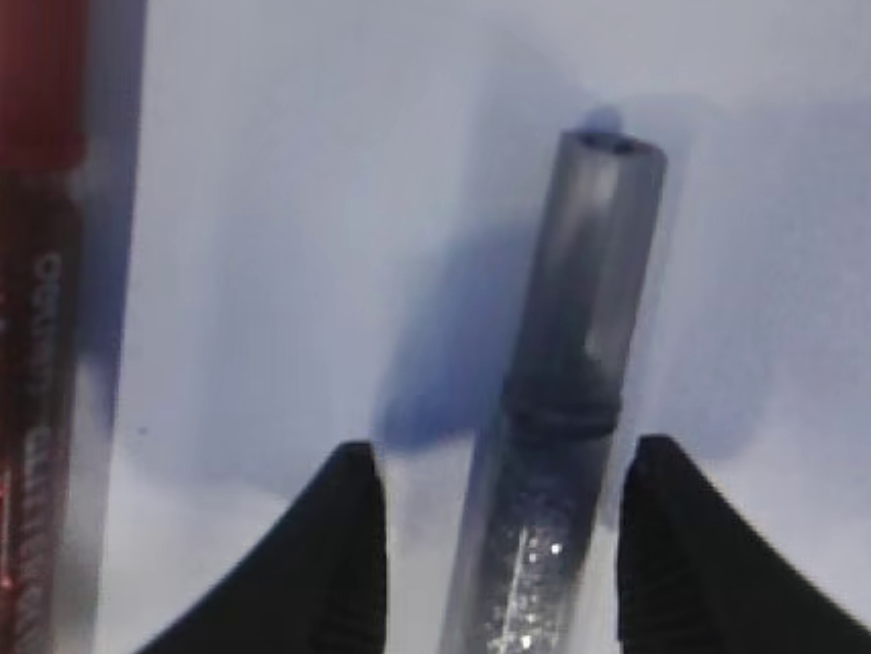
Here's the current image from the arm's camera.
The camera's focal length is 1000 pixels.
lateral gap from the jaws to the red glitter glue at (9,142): left by 2in
